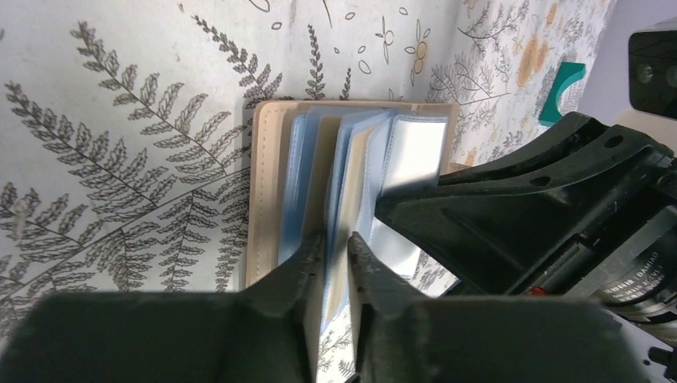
Operator: Find the distance between point (643,38) and point (218,49). (in centimeters)
Robot: About 20.1 centimetres.
Operator: Determine whether point (218,49) is located at a distance greater than 7 centimetres from the camera.
Robot: yes
Operator: From where this photo was taken, how far away is point (643,38)? (in centimeters)
Robot: Looks like 16.8 centimetres.
Operator: From the camera, how far is point (188,286)? (in centimeters)
Robot: The depth is 12.4 centimetres.
Operator: I'd like the distance from the camera to point (86,140). (in centimeters)
Robot: 8.6 centimetres, roughly.
Operator: What's the camera depth reading for point (83,142)? (in centimeters)
Robot: About 8.6 centimetres.
